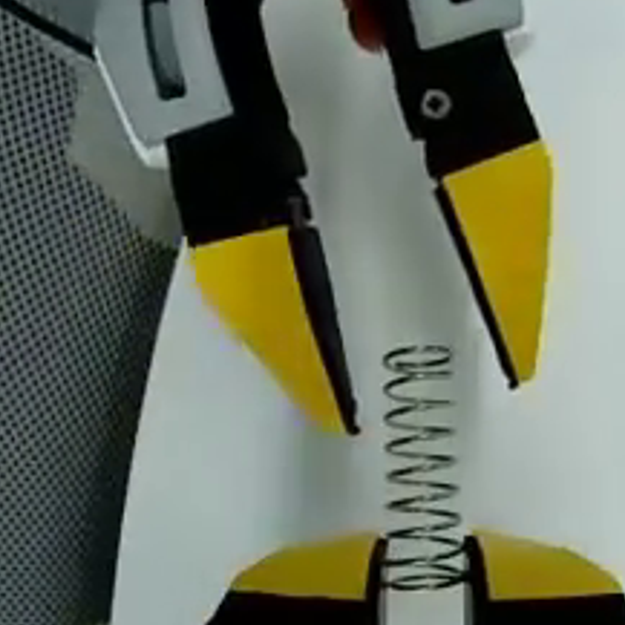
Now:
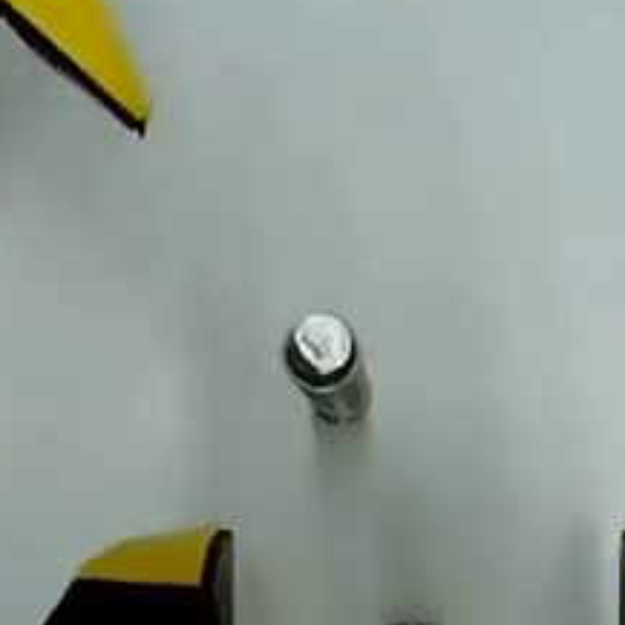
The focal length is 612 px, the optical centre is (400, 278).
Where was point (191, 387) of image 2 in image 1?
[566, 397]
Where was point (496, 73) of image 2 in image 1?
out of view
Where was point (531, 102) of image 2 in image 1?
out of view
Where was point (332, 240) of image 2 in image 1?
out of view
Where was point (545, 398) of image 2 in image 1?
out of view
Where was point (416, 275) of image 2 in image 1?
out of view
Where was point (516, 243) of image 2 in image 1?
out of view
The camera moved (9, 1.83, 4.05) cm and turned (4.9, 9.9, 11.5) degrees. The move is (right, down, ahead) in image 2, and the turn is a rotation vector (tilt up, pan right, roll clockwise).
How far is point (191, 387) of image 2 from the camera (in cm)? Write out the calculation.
Match in image 1: (566, 397)
Lens distortion: too large to triangulate
Depth by eye ~ 16.5 cm
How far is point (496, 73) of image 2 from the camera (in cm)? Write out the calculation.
Match in image 1: out of view, so can't triangulate
Depth by eye ~ 20.9 cm
